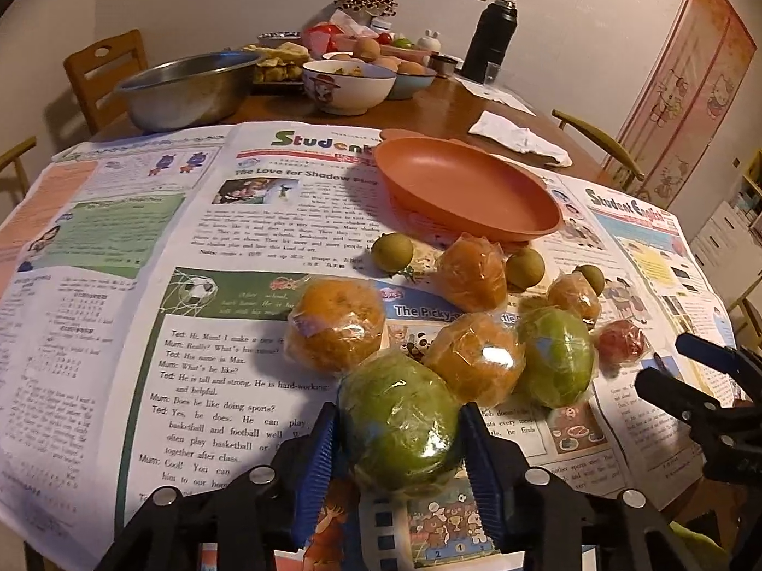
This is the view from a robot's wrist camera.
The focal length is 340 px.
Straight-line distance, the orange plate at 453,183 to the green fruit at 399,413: 228 millimeters.
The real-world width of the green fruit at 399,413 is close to 39 millimeters.
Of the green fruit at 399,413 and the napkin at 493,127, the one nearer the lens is the green fruit.
